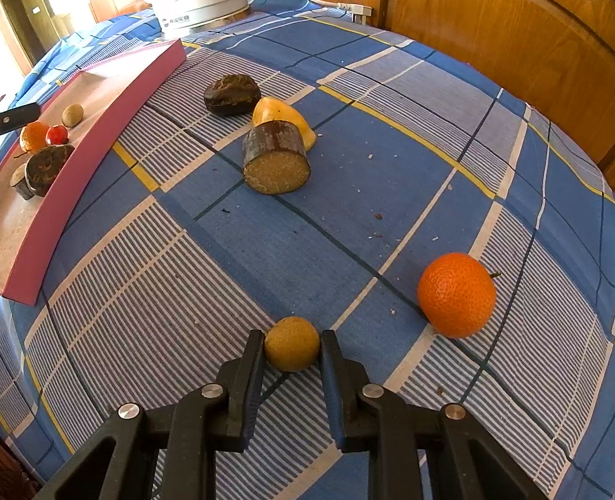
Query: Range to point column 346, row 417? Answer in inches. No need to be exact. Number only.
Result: 3
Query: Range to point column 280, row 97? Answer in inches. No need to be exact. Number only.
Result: 8
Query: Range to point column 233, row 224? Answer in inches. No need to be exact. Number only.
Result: 6
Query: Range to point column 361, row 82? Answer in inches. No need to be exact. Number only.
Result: 8
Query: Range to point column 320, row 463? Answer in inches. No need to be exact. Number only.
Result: 4
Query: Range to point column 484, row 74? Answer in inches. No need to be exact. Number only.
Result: 10
